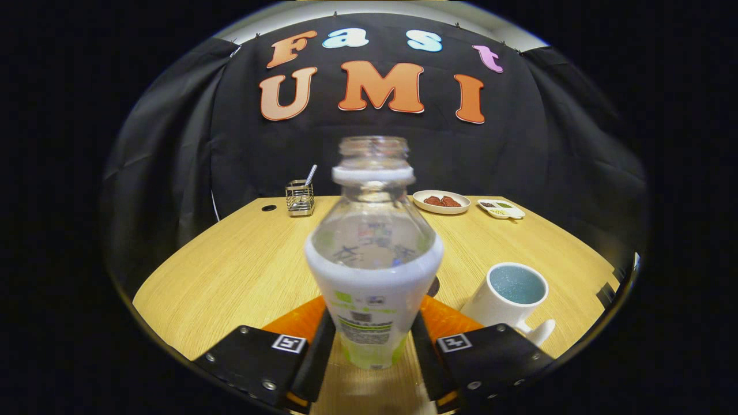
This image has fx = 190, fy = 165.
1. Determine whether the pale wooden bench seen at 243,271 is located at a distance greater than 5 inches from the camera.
Yep
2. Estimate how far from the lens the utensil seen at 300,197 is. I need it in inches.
~19 inches
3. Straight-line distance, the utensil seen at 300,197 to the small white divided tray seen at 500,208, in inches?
~25 inches
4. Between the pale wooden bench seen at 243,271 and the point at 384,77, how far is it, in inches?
~33 inches
